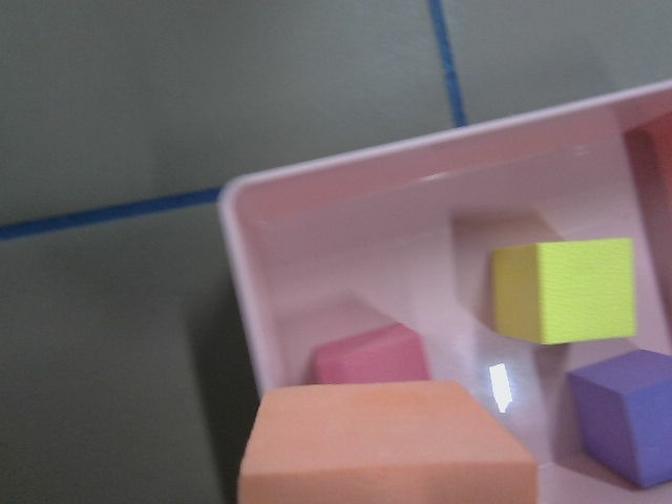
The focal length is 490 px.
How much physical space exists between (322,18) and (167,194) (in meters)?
0.17

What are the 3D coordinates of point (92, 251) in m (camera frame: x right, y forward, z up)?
(-0.161, 0.322, 0.002)

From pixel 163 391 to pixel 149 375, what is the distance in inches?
0.54

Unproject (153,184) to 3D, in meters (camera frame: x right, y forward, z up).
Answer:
(-0.121, 0.324, 0.047)

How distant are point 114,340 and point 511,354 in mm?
265

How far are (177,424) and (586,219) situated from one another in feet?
1.03

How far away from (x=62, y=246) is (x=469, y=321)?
0.28m

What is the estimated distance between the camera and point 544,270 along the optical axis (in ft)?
0.94

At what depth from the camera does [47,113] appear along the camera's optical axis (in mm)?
322

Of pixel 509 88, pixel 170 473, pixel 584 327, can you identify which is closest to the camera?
pixel 584 327

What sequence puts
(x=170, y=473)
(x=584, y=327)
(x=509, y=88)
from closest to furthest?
(x=584, y=327)
(x=170, y=473)
(x=509, y=88)

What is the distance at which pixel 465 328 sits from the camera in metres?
0.33

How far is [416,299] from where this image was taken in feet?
1.08

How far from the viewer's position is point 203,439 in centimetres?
32.2

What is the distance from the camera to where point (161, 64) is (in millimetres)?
330

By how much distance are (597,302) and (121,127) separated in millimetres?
320

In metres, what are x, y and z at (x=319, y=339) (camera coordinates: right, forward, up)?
(-0.011, 0.318, -0.055)

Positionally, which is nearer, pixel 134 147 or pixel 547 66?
pixel 134 147

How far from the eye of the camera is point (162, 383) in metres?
0.32

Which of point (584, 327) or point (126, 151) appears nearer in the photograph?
point (584, 327)

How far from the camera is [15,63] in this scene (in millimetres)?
322

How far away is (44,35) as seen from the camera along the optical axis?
12.78 inches

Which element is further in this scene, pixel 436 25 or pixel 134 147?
pixel 436 25
